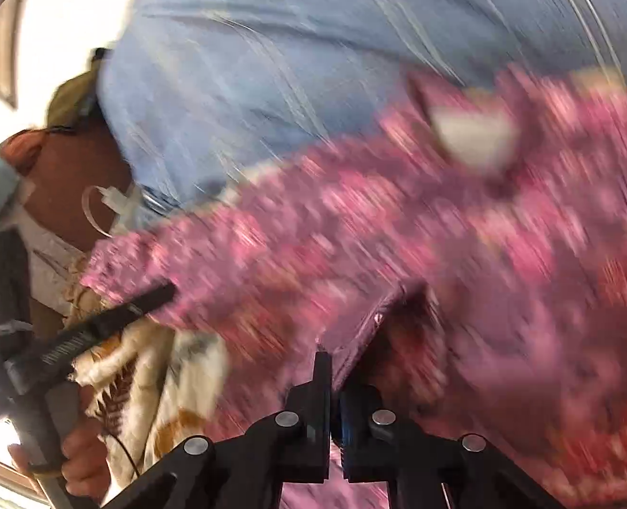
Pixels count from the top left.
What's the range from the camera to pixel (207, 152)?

About 39.4 centimetres.

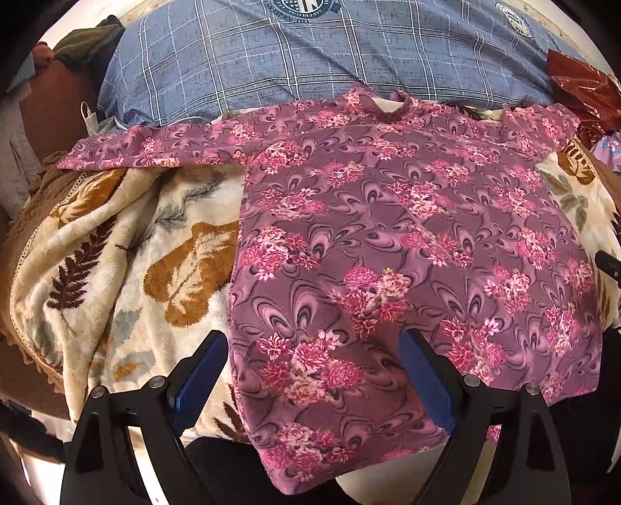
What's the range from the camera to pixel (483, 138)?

About 31.9 centimetres.

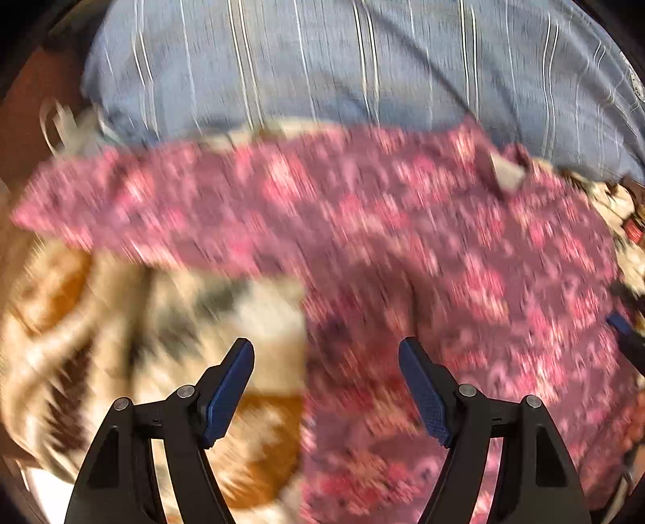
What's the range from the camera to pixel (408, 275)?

About 21.7 centimetres.

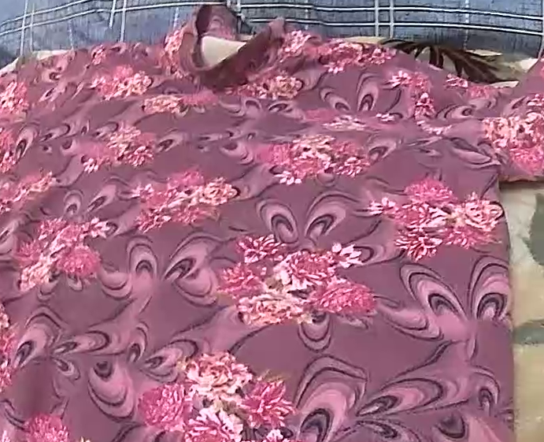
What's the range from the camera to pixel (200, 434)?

About 17.5 centimetres.

